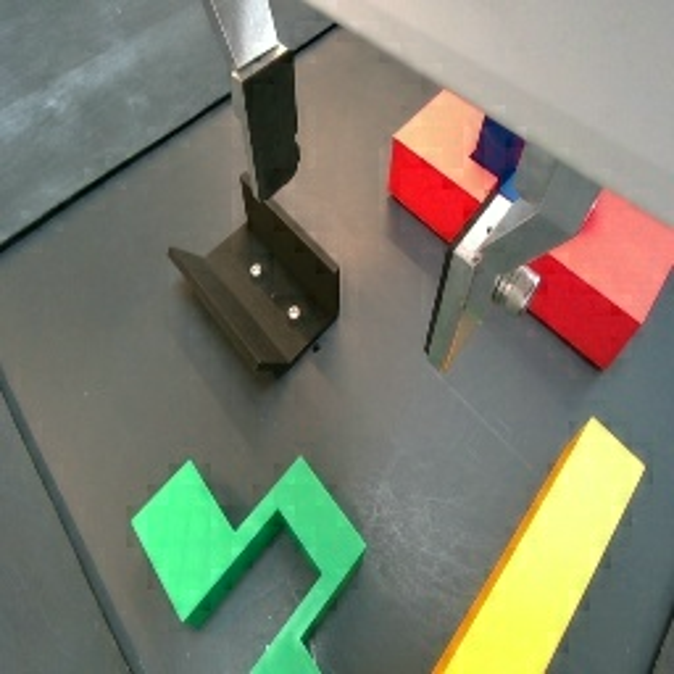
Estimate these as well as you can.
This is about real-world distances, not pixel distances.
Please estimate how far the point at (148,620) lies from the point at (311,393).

16 cm

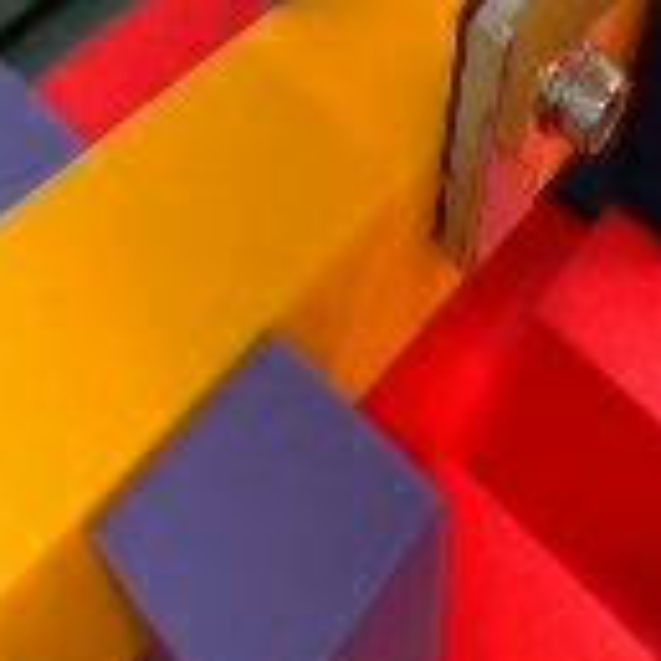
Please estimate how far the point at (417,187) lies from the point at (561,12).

3 cm

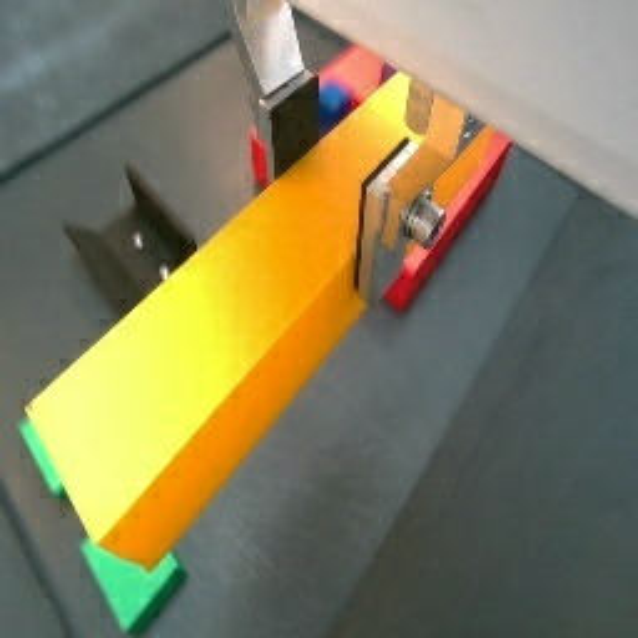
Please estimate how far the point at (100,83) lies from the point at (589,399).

63 cm

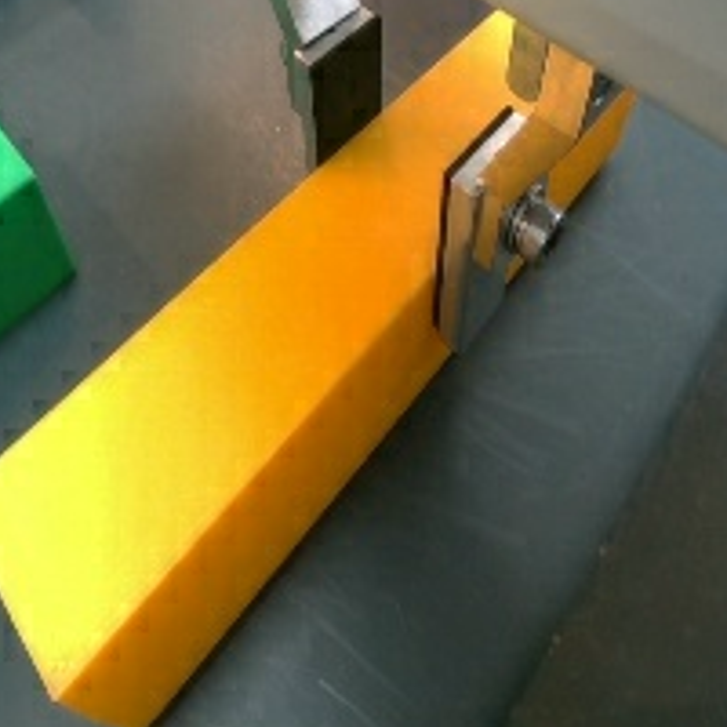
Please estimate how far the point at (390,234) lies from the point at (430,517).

6 cm

